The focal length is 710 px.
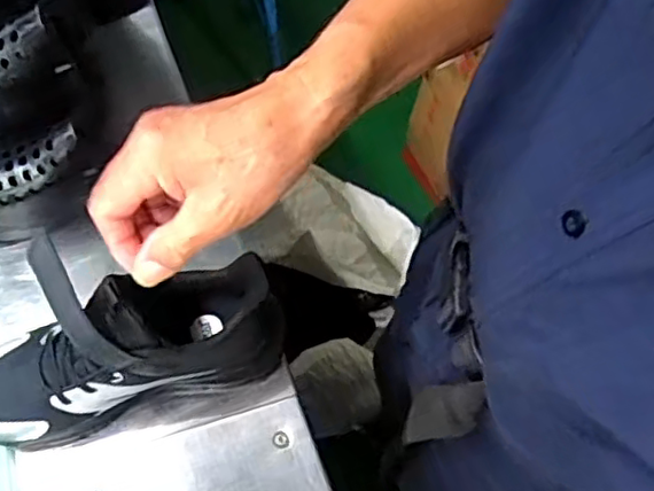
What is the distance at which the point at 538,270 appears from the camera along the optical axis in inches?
12.60

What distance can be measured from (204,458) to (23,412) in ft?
0.477

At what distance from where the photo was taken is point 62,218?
2.019 feet

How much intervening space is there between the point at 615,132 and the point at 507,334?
0.106 meters

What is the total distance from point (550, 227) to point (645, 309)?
0.192 feet

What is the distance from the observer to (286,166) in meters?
0.362

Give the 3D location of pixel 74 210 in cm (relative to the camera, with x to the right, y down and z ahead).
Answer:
(-22.6, -3.2, 61.3)

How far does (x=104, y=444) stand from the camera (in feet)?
1.949

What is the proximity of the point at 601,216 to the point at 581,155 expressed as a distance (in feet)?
0.090

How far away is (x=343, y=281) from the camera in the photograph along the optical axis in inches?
51.33

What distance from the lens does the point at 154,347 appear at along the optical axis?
481mm

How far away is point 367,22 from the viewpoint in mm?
378

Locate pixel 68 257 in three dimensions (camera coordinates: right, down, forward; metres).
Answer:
(-0.234, 0.010, 0.619)

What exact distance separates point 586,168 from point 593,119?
18 millimetres

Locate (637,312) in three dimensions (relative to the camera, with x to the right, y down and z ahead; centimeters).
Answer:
(10.9, 2.5, 26.9)

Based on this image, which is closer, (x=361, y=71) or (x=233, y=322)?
(x=361, y=71)

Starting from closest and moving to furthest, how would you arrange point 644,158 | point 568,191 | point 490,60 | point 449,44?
point 644,158, point 568,191, point 490,60, point 449,44

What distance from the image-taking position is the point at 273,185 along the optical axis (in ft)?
1.184

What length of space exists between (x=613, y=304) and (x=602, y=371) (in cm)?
2.7

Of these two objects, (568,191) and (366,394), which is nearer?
(568,191)

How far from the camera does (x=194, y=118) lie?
0.360 meters

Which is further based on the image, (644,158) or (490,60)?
(490,60)

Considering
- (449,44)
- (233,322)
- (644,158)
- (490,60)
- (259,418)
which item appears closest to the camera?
(644,158)
